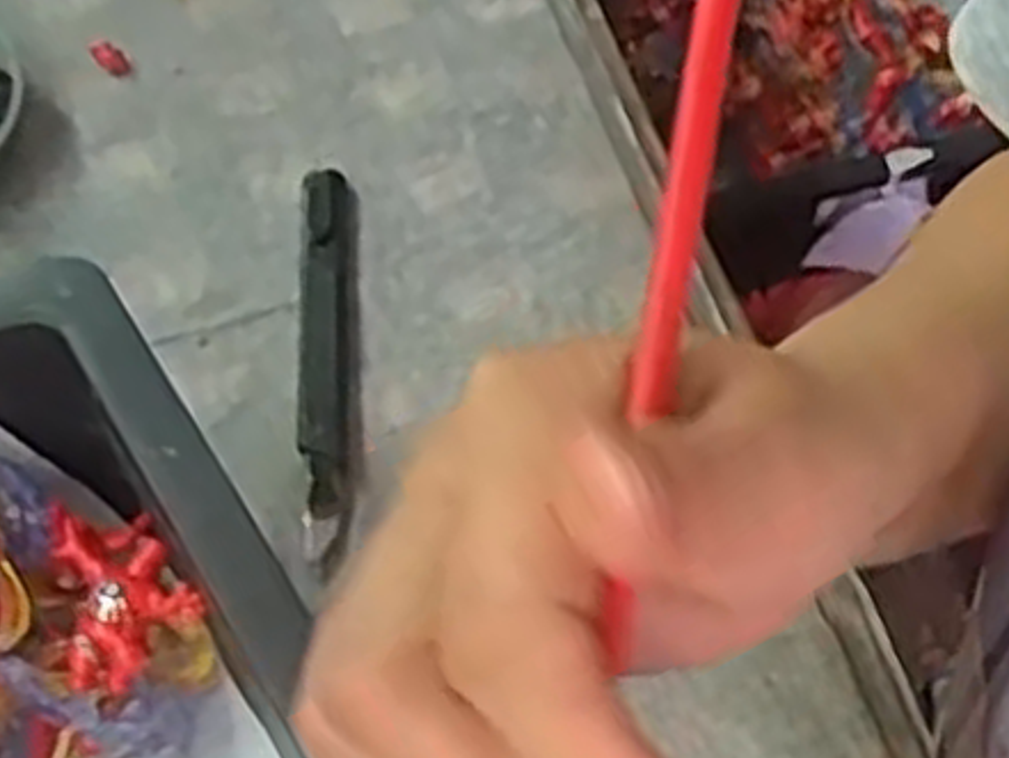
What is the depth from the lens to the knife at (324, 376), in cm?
49.2
